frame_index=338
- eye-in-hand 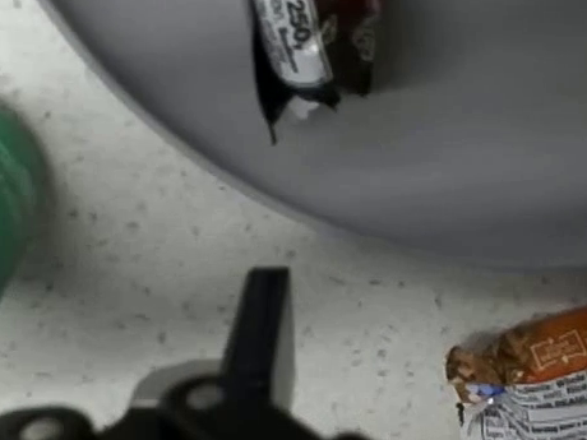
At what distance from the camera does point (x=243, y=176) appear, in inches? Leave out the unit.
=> 9.0
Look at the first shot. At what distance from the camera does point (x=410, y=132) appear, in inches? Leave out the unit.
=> 9.2
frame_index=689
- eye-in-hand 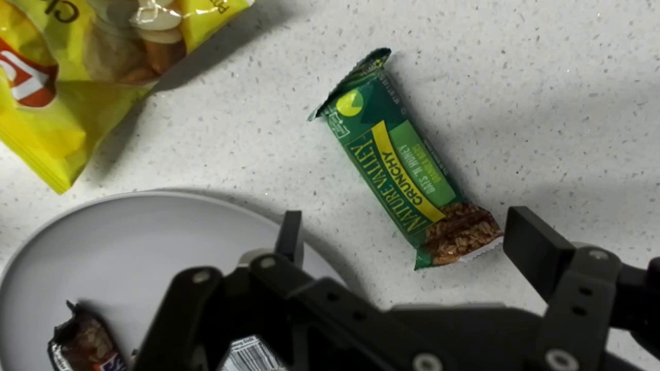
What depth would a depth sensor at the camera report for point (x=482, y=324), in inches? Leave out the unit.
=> 3.5
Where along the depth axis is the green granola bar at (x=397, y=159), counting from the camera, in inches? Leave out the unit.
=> 8.0
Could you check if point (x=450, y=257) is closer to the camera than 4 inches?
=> no
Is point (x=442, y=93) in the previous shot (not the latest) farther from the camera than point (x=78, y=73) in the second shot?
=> yes
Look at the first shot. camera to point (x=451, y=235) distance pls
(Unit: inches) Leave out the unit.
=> 9.4
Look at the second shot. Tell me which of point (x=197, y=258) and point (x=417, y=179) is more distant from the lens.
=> point (x=197, y=258)
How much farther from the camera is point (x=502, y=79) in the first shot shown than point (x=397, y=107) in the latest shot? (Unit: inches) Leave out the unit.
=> 1.3
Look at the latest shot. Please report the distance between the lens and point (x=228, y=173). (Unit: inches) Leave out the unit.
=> 9.2
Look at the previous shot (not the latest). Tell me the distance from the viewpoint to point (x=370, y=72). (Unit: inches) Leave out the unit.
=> 8.1
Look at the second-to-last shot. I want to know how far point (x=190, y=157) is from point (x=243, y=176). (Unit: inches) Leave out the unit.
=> 0.6
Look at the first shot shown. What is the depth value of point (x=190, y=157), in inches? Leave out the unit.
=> 8.7
